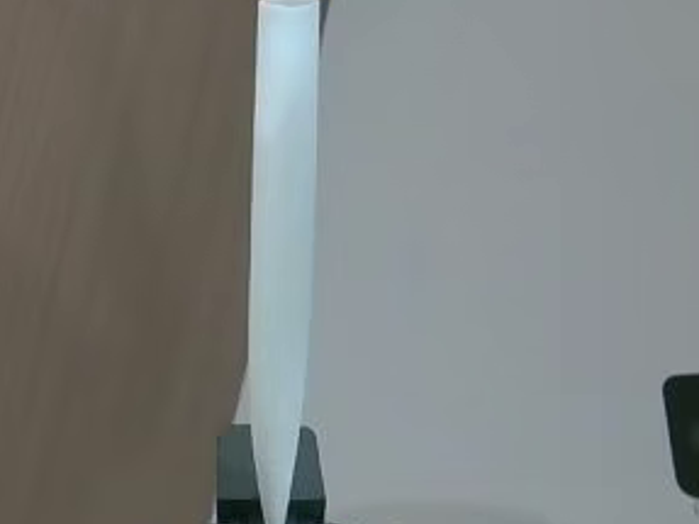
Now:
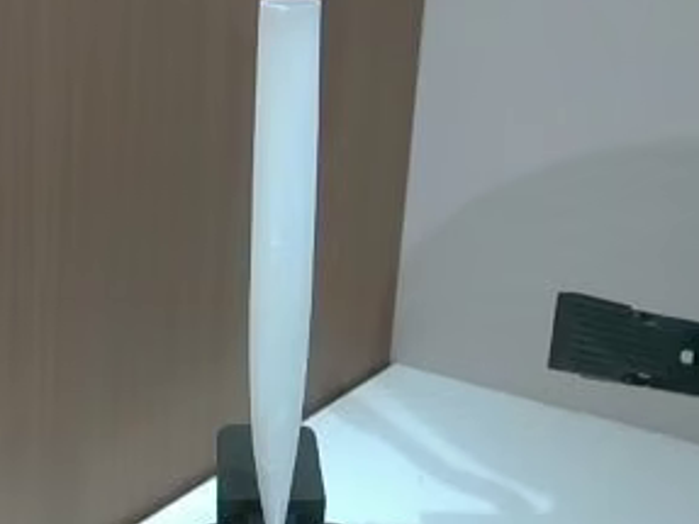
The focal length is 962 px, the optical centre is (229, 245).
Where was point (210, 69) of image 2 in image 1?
[45, 376]
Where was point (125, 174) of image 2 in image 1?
out of view
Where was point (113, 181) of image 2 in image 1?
out of view
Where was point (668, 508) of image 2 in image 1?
out of view
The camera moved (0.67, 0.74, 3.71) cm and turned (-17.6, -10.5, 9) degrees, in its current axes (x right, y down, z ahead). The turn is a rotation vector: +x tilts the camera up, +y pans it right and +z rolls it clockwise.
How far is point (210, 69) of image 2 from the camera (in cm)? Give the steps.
In image 1: (45, 376)
Lens distortion: small
Corrected for the turn = (45, 376) rotated by (17.6, 10.5, -9) degrees = (223, 92)
Disparity in y = 92 - 69 = 23 px
Pixels from centre = 92 - 245 = -153 px
Depth = (focal length * move down - pixels from centre * move ahead) / disparity = (962 * 0.74 - (-153) * 3.71) / 23 = (711.88 - (-567.63)) / 23 = 1279.51 / 23 = 55.6 cm
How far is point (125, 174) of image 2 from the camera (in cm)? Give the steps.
In image 1: out of view, so can't triangulate
Depth ~ 51.7 cm
